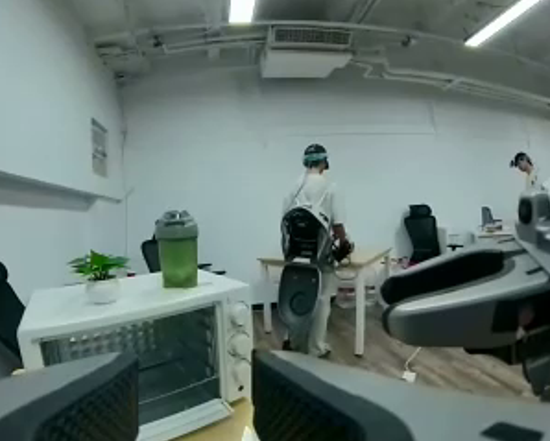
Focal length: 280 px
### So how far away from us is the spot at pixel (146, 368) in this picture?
609 millimetres

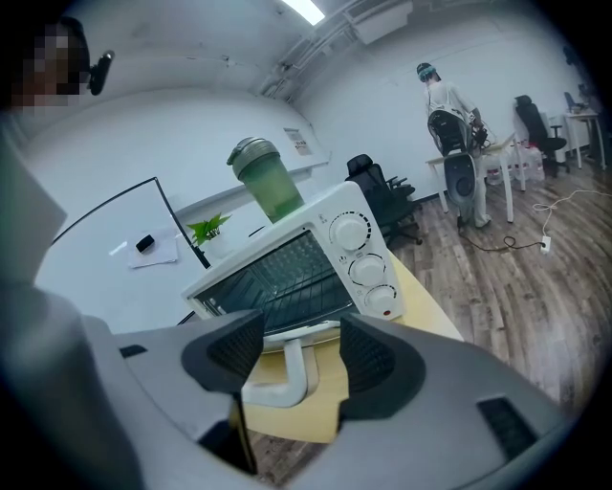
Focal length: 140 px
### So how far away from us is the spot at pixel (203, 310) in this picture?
281 millimetres

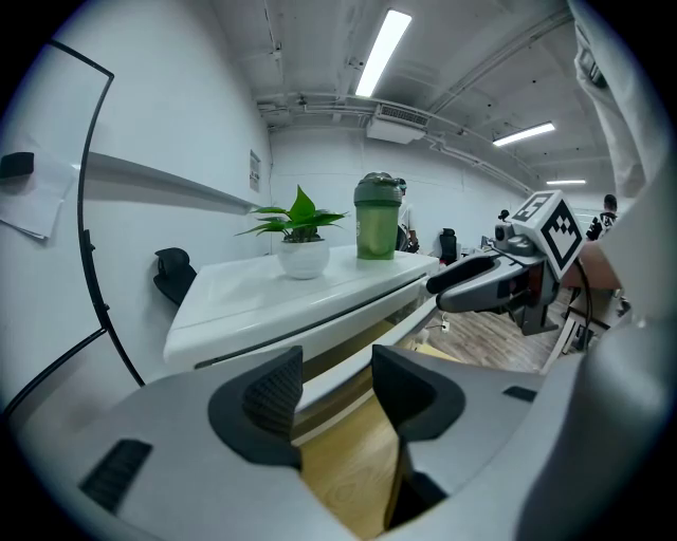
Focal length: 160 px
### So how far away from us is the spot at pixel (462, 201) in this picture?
3216 millimetres

